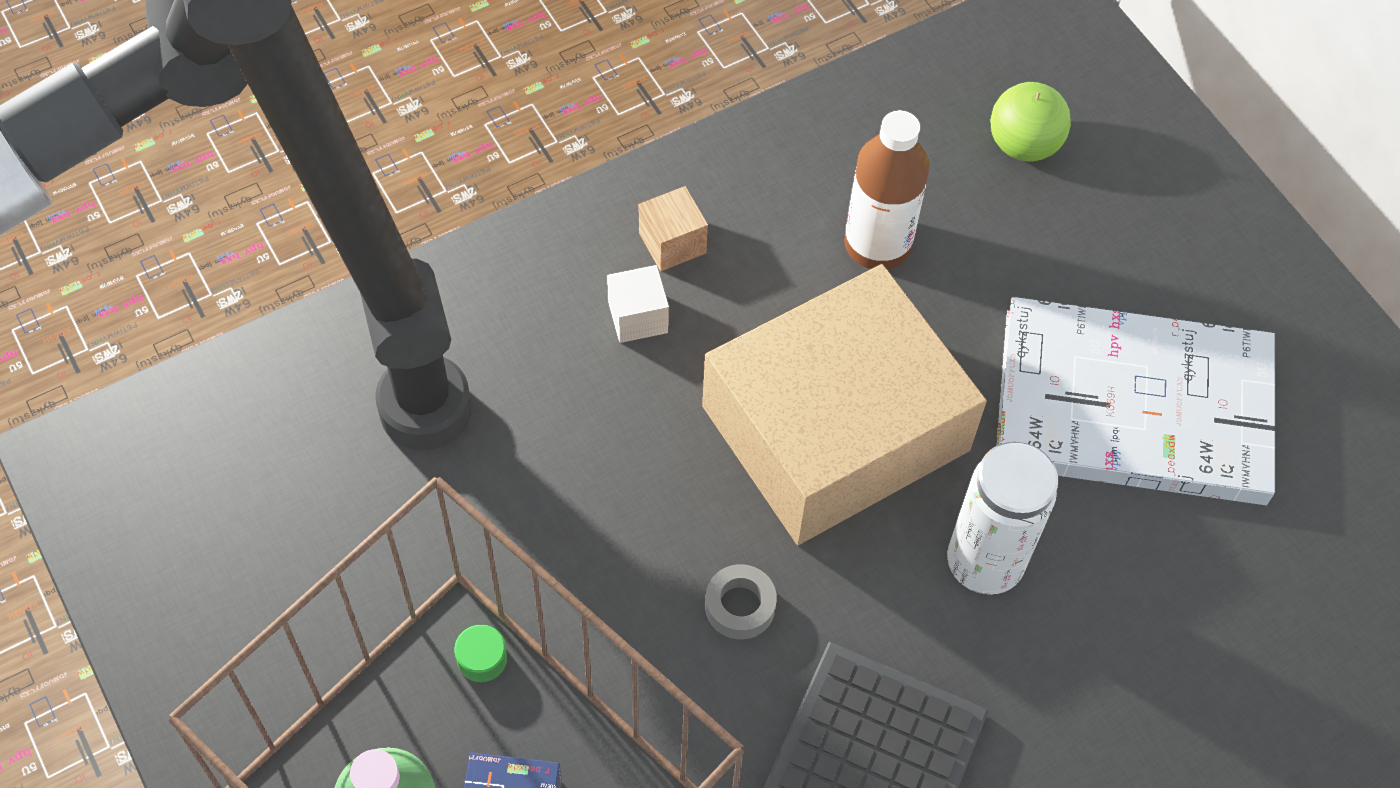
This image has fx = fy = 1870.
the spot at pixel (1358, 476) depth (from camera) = 1.52 metres
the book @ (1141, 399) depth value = 1.52 metres
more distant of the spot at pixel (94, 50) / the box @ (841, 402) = the spot at pixel (94, 50)
